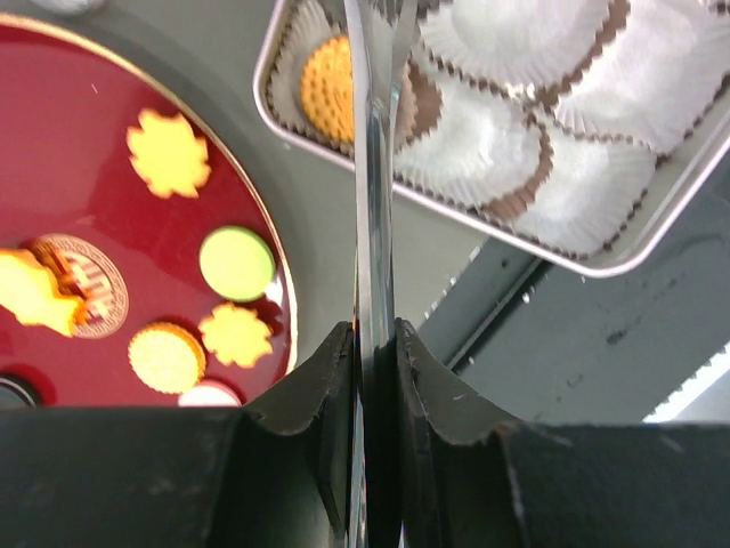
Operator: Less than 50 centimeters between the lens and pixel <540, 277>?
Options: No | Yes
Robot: Yes
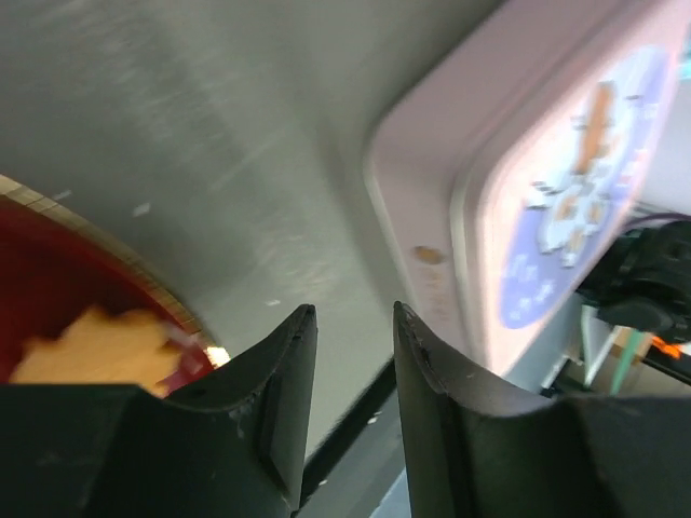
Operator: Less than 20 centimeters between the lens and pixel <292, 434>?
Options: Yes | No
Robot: Yes
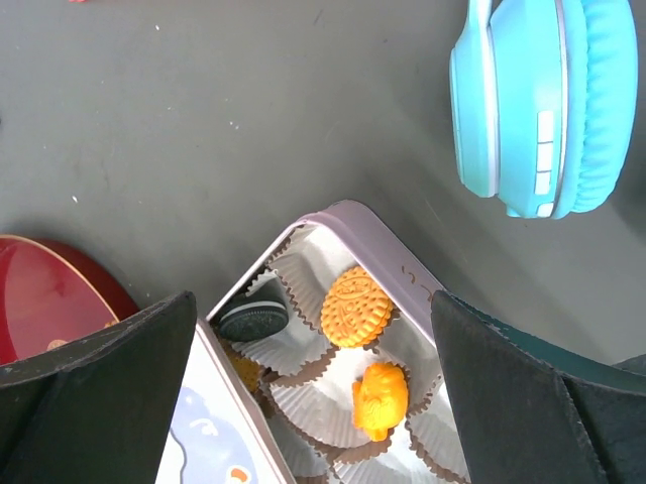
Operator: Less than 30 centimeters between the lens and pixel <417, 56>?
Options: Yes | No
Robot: Yes
